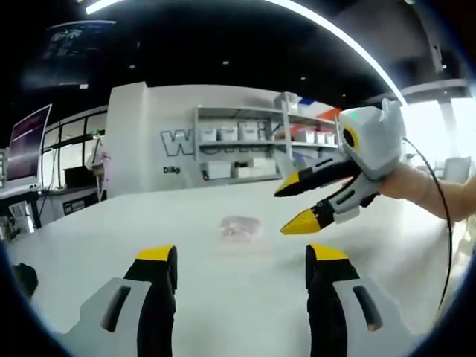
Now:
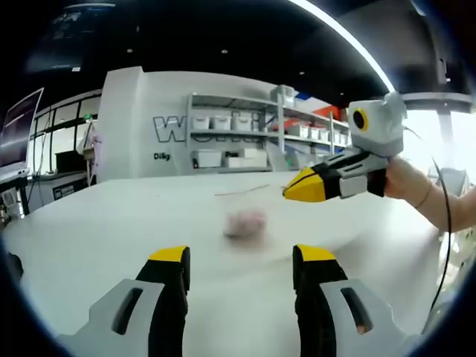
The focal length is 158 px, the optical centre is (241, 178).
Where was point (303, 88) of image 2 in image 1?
[305, 93]
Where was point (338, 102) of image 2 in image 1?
[341, 104]
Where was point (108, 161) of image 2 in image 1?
[118, 177]
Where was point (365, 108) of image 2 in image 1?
moved
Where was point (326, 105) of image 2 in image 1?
[330, 109]
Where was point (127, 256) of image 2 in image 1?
hidden
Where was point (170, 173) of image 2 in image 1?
[181, 186]
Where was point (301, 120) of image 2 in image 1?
[307, 126]
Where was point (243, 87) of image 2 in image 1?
[247, 97]
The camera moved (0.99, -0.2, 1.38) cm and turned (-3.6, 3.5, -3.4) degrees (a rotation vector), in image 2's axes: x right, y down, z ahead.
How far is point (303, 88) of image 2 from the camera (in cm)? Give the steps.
Match in image 1: (305, 93)
Lens distortion: too large to triangulate
Depth ≈ 351.0 cm
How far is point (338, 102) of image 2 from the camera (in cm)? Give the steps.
Match in image 1: (341, 104)
Lens distortion: too large to triangulate
Depth ≈ 374.3 cm
